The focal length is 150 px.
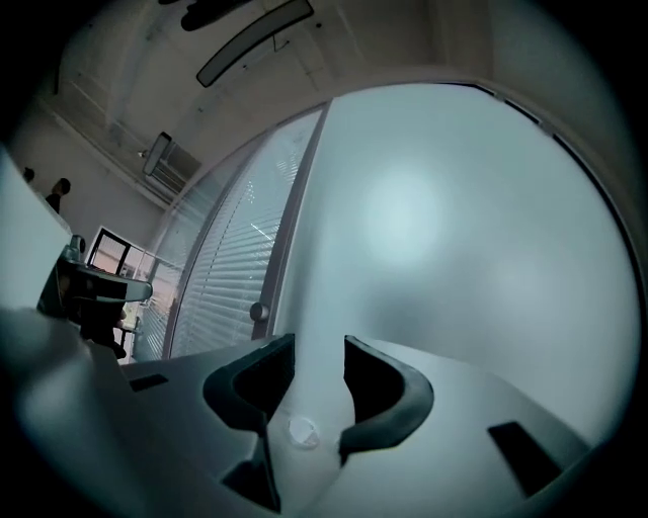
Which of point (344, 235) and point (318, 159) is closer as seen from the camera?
point (344, 235)

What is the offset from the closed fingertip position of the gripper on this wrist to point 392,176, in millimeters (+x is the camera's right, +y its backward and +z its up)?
(143, -169, 221)

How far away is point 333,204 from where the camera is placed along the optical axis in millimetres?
299

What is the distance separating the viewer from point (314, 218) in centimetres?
30.3

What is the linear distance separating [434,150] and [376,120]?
0.879ft

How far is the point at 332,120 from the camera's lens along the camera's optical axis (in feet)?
1.66

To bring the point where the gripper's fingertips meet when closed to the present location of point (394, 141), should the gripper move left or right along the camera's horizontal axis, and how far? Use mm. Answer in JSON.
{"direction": "right", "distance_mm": 187}

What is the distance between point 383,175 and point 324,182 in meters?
0.13

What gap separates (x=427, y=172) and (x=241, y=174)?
2.436ft

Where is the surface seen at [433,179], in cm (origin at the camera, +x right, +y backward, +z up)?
(20.7, -23.8, 15.3)

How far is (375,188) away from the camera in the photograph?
0.28 m

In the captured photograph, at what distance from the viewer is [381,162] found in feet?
0.99

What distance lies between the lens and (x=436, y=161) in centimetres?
25.1

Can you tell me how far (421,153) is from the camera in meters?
0.27

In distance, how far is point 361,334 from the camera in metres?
0.19

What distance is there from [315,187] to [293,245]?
157 millimetres

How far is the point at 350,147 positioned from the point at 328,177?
0.449 feet

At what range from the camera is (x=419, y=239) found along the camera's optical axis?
0.687ft

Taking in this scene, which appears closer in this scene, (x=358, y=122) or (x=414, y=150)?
(x=414, y=150)

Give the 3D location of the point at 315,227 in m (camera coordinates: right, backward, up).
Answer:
(-0.019, -0.292, 0.062)

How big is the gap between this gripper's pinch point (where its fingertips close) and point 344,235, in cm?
18.5

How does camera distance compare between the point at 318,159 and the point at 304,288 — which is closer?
the point at 304,288

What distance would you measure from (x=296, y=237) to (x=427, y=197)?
10.04 inches

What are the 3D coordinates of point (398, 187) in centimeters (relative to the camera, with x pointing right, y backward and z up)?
(13.9, -26.0, 13.6)
